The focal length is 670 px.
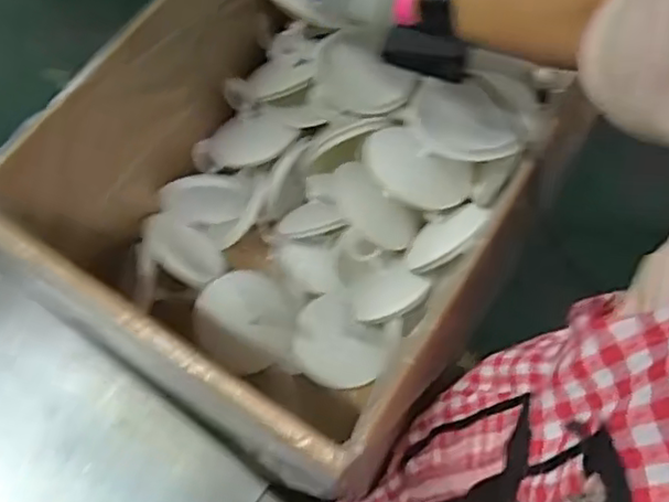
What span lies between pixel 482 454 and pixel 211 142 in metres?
0.572

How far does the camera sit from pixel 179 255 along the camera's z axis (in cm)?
85.2

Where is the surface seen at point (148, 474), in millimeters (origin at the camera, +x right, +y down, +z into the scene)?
(-175, 207, 635)

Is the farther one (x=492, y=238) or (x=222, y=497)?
(x=222, y=497)

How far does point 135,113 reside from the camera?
2.319 feet

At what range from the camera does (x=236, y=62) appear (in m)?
0.824

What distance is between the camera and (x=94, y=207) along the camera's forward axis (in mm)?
709

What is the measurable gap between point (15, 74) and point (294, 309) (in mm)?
1027

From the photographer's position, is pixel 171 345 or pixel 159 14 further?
pixel 159 14

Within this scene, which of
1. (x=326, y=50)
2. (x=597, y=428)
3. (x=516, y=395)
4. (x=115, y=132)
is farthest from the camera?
(x=326, y=50)

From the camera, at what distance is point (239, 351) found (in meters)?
0.836

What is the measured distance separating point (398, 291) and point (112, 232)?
33.9 centimetres

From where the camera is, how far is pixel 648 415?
0.272m

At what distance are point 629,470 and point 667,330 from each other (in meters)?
0.059

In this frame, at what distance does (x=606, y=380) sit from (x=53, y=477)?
52.1cm

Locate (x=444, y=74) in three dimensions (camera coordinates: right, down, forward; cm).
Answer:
(8.6, -13.9, 52.6)

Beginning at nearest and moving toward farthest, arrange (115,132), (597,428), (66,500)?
(597,428), (66,500), (115,132)

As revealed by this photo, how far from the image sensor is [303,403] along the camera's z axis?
845 millimetres

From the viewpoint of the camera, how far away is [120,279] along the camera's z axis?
78.7cm

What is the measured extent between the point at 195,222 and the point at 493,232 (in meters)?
0.484

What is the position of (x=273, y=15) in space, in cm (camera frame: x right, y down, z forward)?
(-7.8, -30.3, 84.1)

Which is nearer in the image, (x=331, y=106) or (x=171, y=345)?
(x=171, y=345)

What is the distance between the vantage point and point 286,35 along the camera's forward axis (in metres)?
0.852
